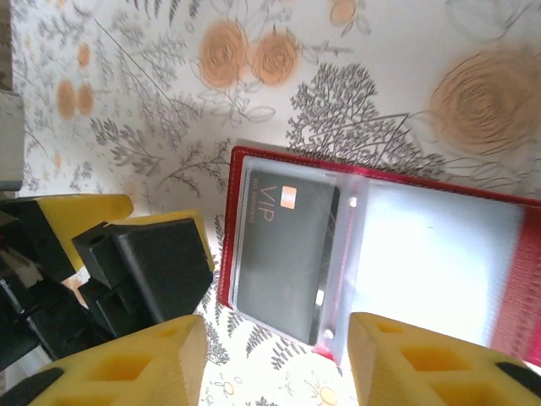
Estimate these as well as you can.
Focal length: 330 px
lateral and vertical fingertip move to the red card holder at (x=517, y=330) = 9.5 cm to the right, 2.8 cm down
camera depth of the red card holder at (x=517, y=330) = 12.8 cm
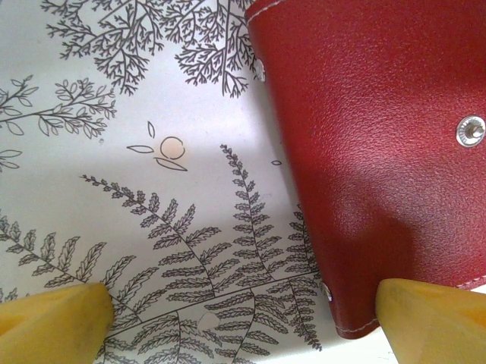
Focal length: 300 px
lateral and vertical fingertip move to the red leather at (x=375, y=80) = 3.4 cm to the right, 6.2 cm up
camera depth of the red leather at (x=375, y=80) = 8.0 cm
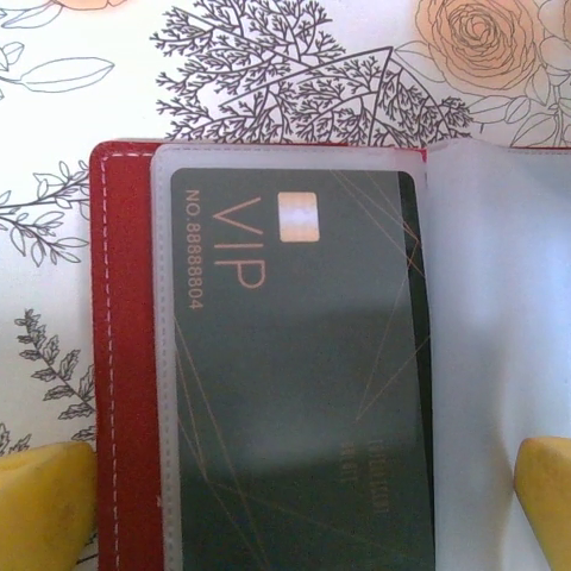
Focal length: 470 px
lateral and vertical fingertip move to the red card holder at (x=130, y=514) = 3.6 cm to the left, 0.5 cm down
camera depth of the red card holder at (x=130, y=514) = 8.7 cm
